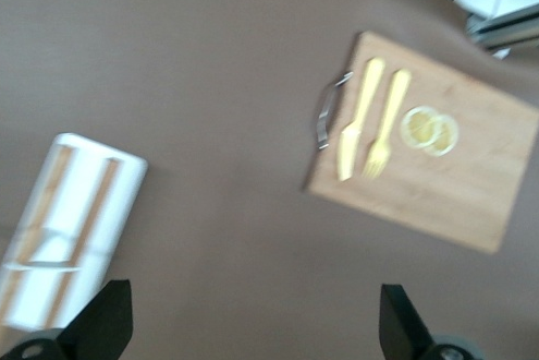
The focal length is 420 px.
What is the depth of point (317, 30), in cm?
59.1
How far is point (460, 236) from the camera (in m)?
0.657
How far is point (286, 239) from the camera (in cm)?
59.4
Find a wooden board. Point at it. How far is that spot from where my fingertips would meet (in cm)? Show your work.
Where the fingertips would meet: pixel (256, 307), depth ≈ 16.4 cm
Wooden board: pixel (455, 196), depth ≈ 64.8 cm
Ahead = object depth − fingertip depth = 64.8 − 16.4 = 48.4 cm
Right of the fingertips ≈ 27.6 cm
Down from the fingertips ≈ 1.4 cm
Distance = √(ahead² + right² + down²) = √(48.4² + 27.6² + 1.4²) = 55.7 cm
